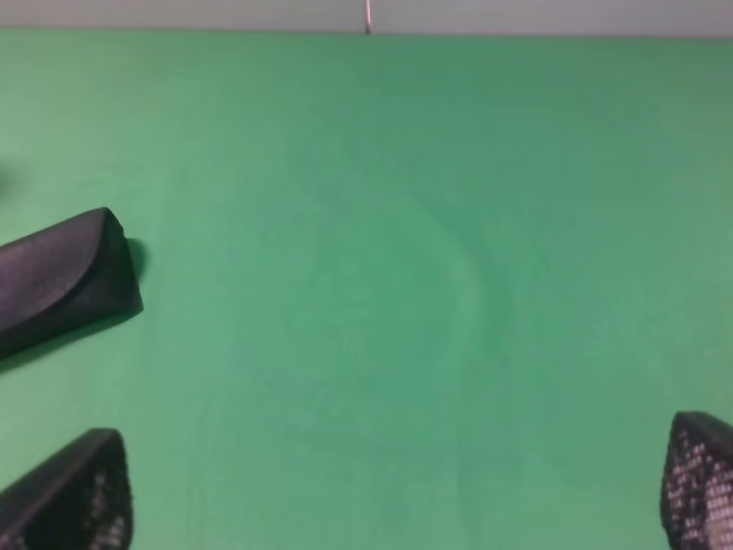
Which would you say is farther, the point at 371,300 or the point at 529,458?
the point at 371,300

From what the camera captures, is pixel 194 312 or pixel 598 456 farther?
pixel 194 312

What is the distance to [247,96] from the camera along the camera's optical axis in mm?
606

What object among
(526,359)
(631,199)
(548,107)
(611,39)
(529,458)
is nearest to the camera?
(529,458)

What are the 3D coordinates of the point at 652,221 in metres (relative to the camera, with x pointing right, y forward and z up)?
(0.200, 0.498, 0.038)

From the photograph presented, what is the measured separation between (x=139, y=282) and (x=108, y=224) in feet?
0.143

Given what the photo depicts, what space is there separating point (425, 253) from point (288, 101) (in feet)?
0.683

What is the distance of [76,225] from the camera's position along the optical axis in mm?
461

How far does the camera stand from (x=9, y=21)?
0.687 m

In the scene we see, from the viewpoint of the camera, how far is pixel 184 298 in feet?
1.523

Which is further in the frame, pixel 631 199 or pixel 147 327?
pixel 631 199

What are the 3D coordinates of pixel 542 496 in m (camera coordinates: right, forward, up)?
(0.092, 0.372, -0.117)

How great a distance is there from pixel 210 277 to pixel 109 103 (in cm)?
22.9

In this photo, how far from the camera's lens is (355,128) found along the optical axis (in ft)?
1.879

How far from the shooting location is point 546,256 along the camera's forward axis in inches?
18.87

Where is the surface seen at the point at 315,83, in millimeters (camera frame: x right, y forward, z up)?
(-47, 615, 169)

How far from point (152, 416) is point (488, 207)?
270 millimetres

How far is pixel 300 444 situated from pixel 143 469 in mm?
87

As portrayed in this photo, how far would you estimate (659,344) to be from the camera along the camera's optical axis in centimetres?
43.1

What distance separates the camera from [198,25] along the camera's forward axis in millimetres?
676

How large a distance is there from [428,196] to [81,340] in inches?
10.18

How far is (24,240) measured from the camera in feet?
1.495

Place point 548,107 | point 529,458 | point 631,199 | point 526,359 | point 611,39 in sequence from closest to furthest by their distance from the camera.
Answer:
point 529,458 → point 526,359 → point 631,199 → point 548,107 → point 611,39
